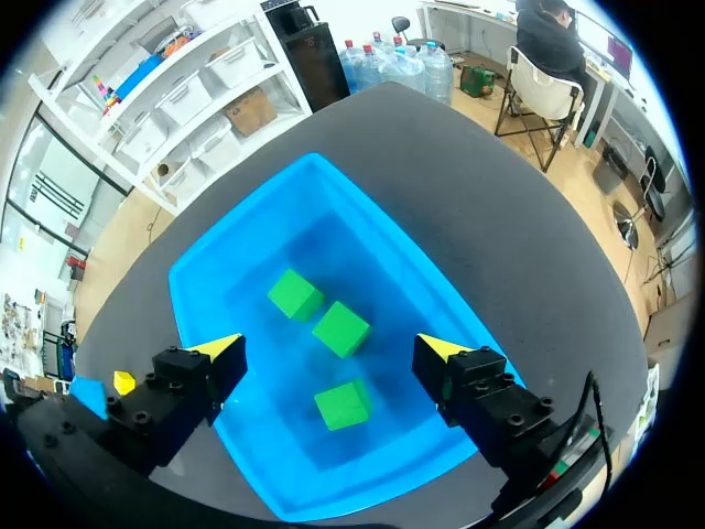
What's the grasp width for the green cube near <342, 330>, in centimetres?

3.1 centimetres

